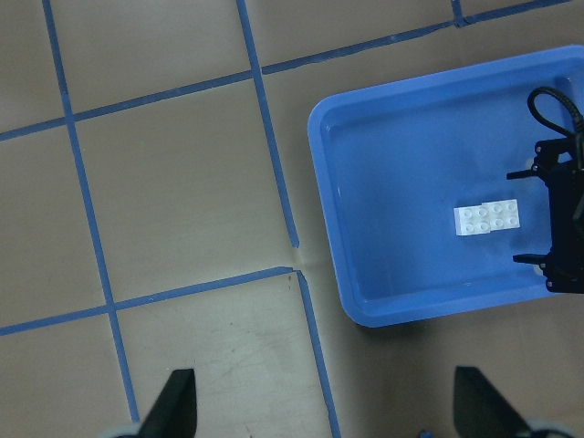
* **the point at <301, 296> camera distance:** 0.511 m.
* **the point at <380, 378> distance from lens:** 0.506 m.
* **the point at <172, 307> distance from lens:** 0.521 m.
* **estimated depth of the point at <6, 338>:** 0.535 m.
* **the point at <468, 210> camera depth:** 0.475 m.
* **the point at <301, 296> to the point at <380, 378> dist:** 0.136 m.
